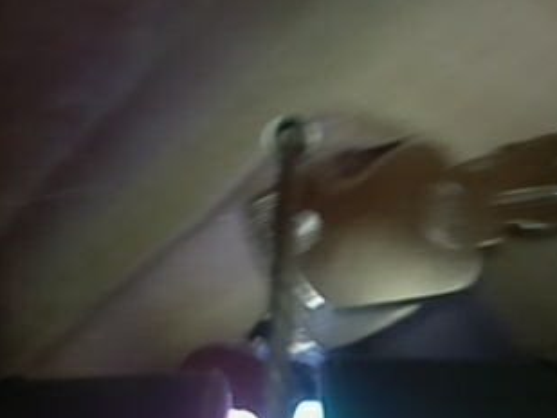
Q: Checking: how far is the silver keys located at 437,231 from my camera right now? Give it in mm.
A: 91 mm from the camera.
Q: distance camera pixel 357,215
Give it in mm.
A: Pixel 357,215 sits about 93 mm away.
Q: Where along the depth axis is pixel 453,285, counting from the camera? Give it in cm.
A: That's 9 cm.
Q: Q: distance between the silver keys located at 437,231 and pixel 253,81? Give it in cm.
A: Just about 4 cm.
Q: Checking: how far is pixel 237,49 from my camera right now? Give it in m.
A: Roughly 0.10 m.
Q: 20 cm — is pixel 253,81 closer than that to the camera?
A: Yes
